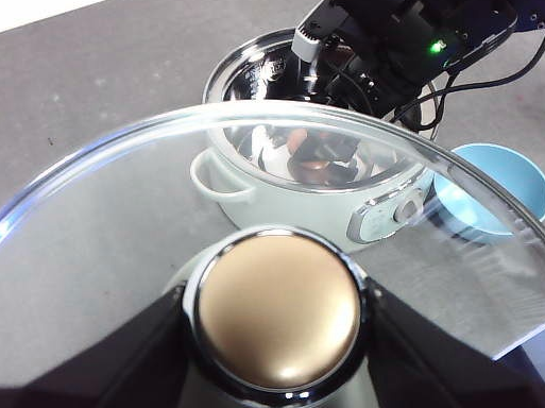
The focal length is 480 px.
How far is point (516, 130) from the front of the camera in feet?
2.069

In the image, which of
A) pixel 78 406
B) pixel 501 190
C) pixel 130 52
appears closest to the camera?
pixel 78 406

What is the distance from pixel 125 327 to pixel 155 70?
67.5cm

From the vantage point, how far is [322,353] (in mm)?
99

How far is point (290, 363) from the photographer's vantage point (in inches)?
3.86

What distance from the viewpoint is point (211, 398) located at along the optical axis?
11.2 centimetres

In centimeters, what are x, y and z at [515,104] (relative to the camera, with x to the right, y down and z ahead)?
(33.2, -13.6, 65.6)

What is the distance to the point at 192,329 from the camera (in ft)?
0.335

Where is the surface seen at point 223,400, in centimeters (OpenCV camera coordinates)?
(-1.1, 4.5, 11.1)

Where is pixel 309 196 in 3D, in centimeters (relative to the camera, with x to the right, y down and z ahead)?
(3.2, -0.7, 40.8)

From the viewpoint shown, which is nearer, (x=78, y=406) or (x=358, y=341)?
(x=78, y=406)

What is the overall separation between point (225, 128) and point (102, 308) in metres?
0.365

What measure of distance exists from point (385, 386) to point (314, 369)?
0.74 inches

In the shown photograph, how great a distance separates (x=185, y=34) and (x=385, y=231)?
480mm

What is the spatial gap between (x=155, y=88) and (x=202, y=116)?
1.802ft

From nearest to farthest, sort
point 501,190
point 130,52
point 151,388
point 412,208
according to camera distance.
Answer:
point 151,388, point 501,190, point 412,208, point 130,52

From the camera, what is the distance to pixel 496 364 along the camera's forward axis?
0.086 metres

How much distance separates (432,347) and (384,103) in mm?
352

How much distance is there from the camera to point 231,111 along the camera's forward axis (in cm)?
18.7

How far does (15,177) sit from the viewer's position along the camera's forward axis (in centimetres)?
61.0

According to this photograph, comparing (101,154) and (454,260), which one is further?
(454,260)

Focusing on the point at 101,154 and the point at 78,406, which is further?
the point at 101,154

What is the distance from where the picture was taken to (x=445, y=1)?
0.348 meters
